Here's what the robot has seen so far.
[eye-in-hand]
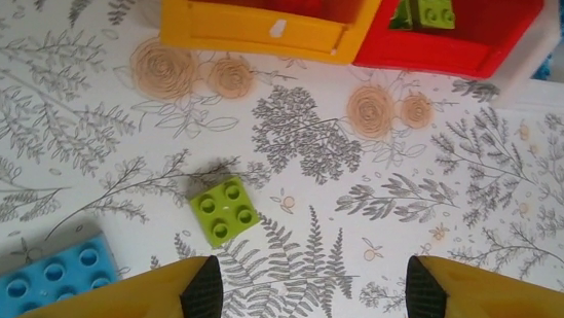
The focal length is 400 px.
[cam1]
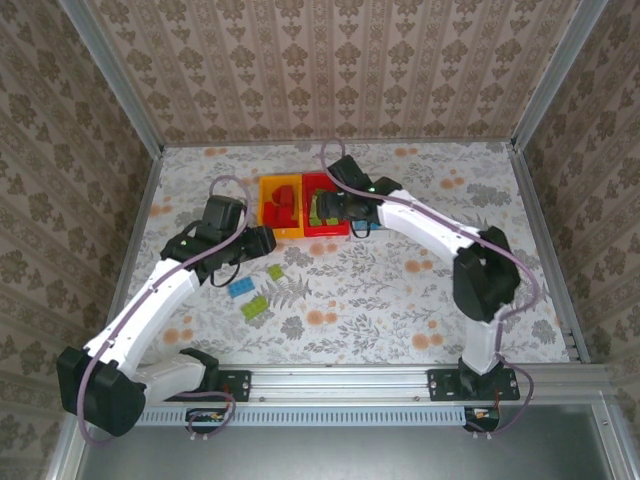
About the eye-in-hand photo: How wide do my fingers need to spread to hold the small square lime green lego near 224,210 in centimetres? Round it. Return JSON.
{"answer_cm": 3}

